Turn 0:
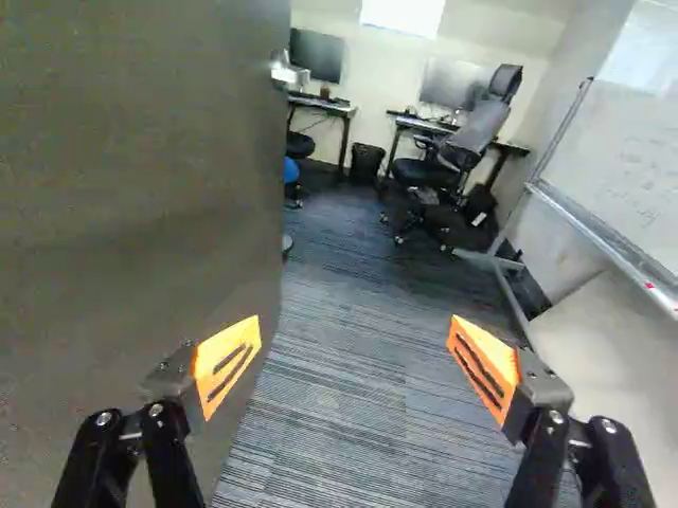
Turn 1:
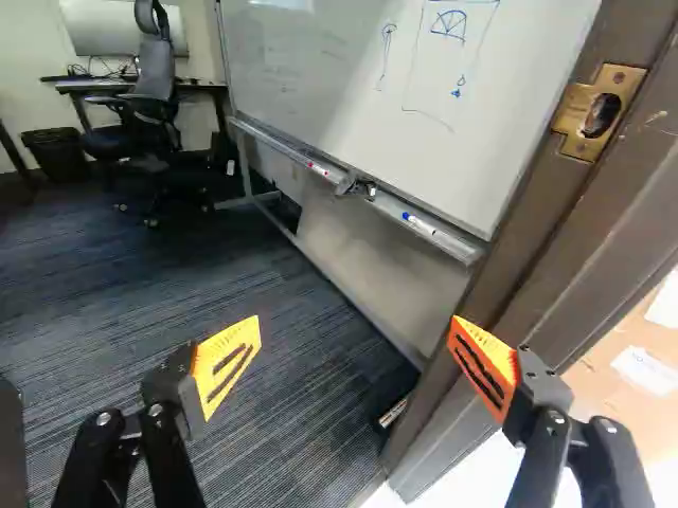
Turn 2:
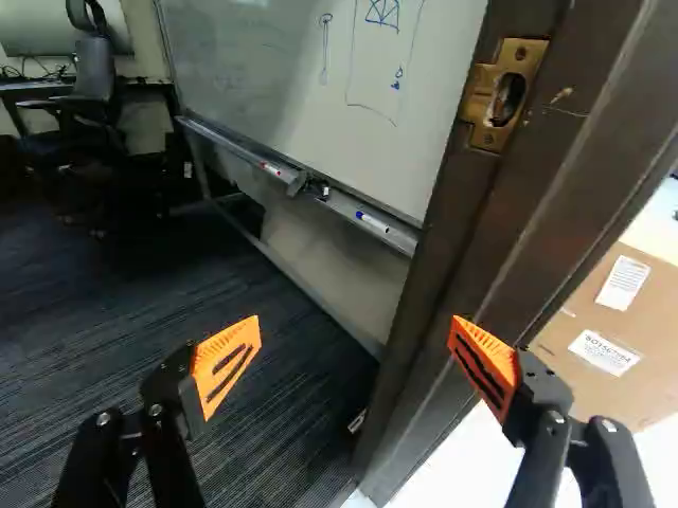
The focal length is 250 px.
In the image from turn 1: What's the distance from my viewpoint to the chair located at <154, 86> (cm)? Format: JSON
{"result_cm": 161.2}

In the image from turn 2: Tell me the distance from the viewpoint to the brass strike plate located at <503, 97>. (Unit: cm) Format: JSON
{"result_cm": 17.7}

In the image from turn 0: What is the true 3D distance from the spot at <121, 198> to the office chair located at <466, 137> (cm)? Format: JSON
{"result_cm": 210.1}

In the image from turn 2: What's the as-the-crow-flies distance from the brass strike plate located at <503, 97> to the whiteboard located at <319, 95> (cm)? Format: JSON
{"result_cm": 66.4}

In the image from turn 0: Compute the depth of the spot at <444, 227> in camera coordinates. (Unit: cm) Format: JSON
{"result_cm": 245.5}

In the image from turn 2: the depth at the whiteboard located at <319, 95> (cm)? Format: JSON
{"result_cm": 70.3}

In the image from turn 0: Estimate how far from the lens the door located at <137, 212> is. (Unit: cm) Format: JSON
{"result_cm": 27.1}

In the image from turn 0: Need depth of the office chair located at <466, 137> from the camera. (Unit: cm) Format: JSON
{"result_cm": 182.4}

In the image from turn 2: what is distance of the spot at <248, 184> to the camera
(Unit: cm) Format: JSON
{"result_cm": 201.6}

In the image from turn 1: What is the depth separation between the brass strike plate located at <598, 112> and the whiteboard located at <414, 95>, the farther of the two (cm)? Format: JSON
{"result_cm": 43.9}

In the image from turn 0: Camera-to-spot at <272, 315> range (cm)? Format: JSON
{"result_cm": 109.4}

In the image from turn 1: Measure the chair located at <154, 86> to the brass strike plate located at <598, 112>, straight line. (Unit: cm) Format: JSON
{"result_cm": 230.2}

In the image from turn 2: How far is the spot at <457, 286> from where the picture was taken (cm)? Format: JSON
{"result_cm": 25.7}

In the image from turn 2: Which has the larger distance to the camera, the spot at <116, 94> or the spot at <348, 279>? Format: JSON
{"result": "spot at <116, 94>"}

